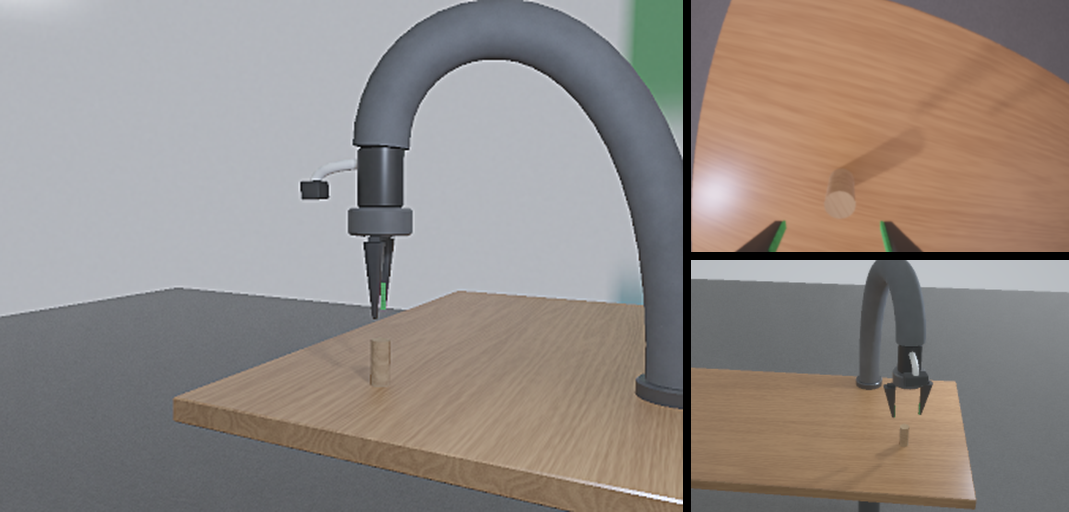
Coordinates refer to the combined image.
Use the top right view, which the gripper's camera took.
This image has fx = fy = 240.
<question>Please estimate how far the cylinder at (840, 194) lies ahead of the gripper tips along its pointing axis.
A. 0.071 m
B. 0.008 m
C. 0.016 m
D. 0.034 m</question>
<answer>D</answer>
